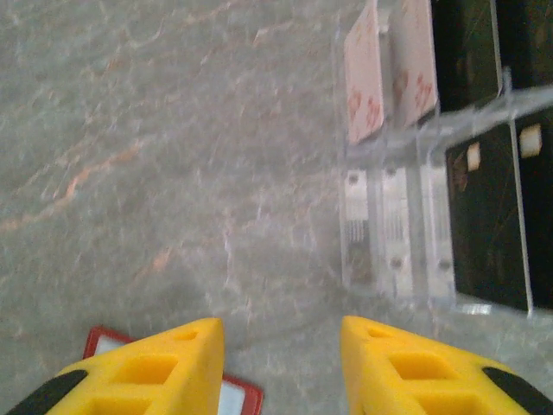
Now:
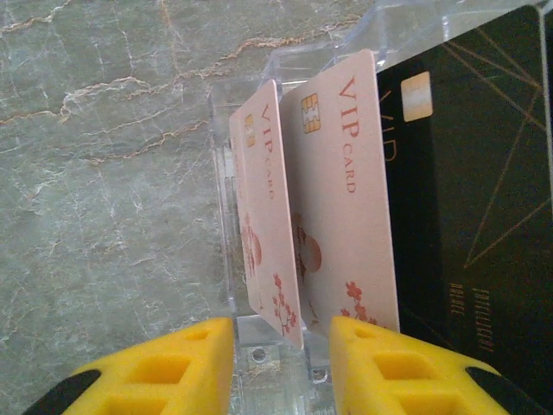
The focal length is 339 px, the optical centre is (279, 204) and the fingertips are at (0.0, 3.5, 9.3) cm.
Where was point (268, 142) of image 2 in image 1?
[369, 30]
